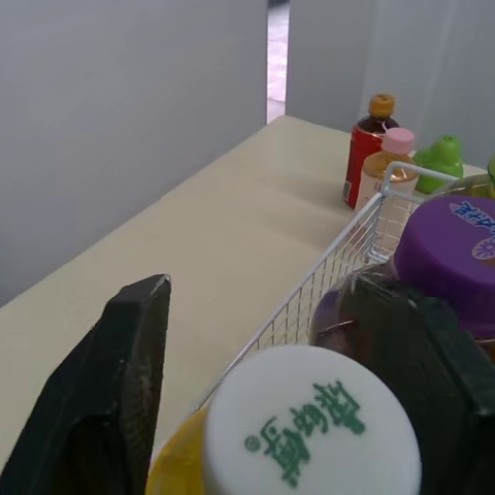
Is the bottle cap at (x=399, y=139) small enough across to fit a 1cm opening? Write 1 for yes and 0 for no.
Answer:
0
